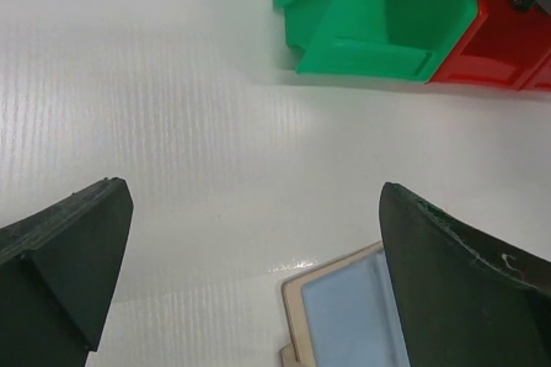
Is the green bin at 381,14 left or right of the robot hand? right
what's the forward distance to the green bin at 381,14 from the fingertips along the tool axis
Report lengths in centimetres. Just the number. 24.0
